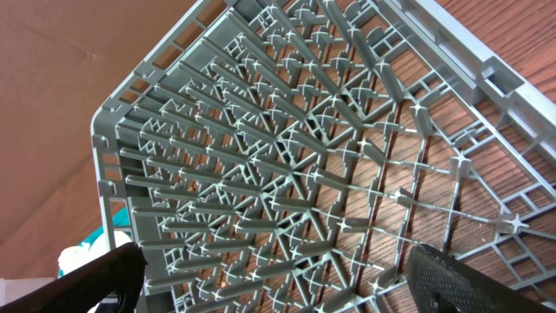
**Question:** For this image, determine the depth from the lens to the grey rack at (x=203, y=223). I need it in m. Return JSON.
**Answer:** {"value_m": 0.412}

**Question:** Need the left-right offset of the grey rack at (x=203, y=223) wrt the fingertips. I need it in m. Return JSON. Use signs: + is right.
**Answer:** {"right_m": -0.107}

